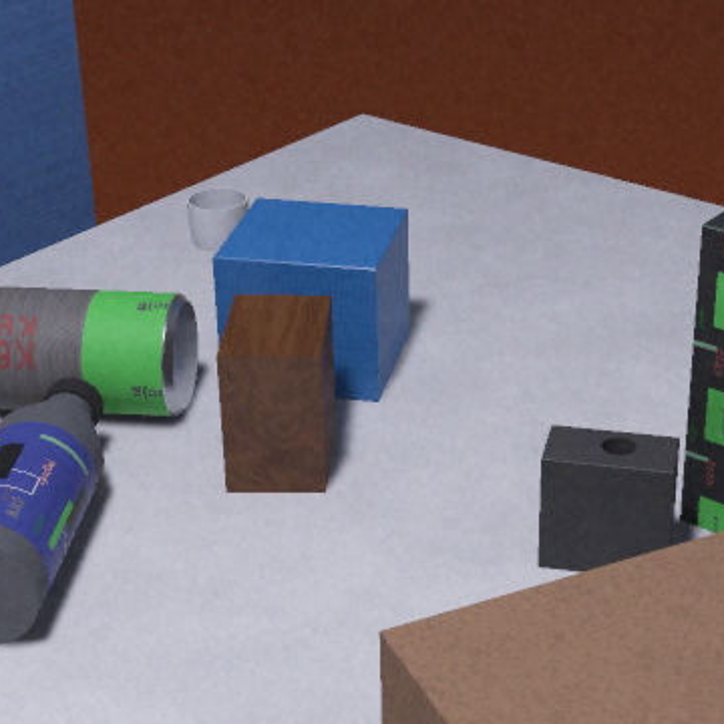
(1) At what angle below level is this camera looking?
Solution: 28 degrees
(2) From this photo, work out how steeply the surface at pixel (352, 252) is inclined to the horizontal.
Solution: 0 degrees
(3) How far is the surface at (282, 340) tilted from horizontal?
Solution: 0 degrees
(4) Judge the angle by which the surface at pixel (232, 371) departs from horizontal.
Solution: 90 degrees
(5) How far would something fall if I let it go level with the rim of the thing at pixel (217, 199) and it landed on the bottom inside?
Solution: 28 millimeters
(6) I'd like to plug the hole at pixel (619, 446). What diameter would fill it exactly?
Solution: 16 millimeters
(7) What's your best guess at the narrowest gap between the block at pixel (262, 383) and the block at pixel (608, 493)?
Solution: 115 millimeters
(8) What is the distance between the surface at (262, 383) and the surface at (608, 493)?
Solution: 179 millimeters
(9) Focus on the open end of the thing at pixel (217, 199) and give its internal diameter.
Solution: 37 millimeters
